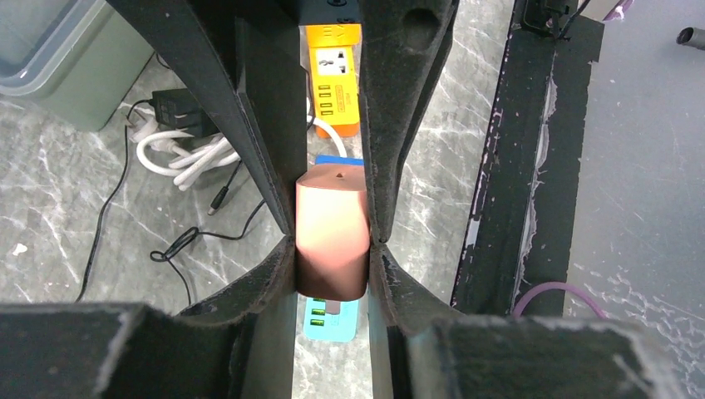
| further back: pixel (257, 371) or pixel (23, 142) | Pixel (23, 142). |
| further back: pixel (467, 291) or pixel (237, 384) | Pixel (467, 291). |
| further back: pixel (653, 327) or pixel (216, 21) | Pixel (653, 327). |
